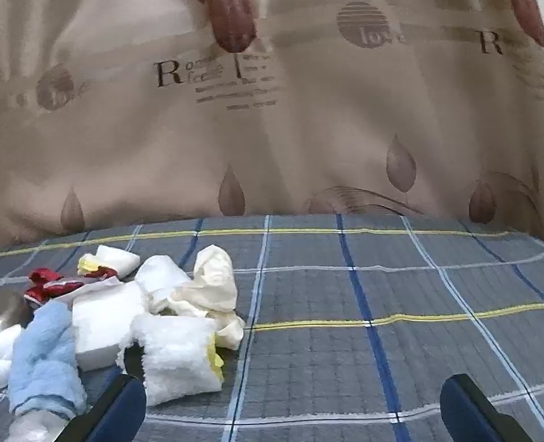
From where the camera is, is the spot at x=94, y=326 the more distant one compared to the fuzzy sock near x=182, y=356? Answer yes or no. Yes
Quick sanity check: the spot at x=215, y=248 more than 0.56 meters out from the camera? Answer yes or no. No
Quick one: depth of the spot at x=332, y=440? That's 0.171 meters.
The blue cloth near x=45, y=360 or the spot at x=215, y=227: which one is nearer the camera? It looks like the blue cloth near x=45, y=360 is nearer.
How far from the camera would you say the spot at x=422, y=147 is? About 0.509 meters.
